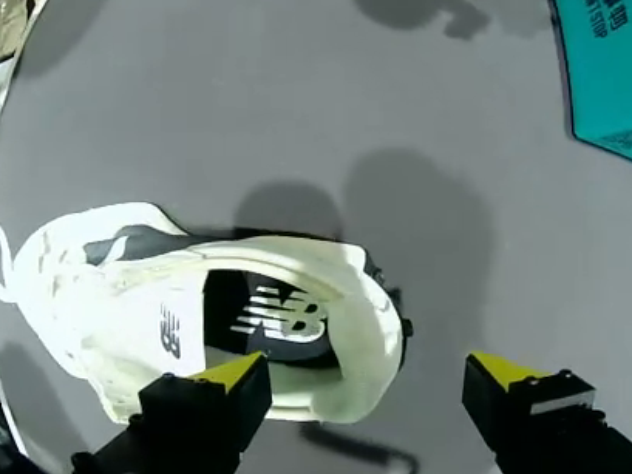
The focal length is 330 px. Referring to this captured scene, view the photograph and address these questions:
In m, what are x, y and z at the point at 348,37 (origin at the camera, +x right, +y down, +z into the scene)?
(0.019, -0.152, 0.217)

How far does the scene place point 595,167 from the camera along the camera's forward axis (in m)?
0.21

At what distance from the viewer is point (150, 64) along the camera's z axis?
0.22 metres

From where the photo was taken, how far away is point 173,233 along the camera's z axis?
0.21 metres

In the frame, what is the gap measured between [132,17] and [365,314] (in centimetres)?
32.8

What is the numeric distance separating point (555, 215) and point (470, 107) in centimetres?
11.2

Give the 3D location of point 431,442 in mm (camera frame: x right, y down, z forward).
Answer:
(88, 170, 218)

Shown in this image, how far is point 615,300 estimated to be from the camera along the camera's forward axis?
208 millimetres

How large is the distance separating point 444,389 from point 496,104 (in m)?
0.23

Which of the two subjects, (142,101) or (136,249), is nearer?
(136,249)

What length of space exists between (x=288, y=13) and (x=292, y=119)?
0.319 feet

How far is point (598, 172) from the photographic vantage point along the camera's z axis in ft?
0.68

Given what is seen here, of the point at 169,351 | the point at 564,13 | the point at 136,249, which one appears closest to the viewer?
the point at 169,351

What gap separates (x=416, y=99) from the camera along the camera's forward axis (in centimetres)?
21.5

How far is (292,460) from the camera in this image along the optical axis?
0.22 meters

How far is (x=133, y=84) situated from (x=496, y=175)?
0.993ft

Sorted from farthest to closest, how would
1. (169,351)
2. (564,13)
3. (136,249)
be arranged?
(564,13) → (136,249) → (169,351)

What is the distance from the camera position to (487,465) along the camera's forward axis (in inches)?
8.48

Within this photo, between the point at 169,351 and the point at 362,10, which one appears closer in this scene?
the point at 169,351

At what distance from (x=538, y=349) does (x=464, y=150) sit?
6.90 inches

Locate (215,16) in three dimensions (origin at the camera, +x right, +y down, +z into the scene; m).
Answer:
(-0.092, -0.183, 0.221)

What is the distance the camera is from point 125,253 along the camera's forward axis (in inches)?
6.00
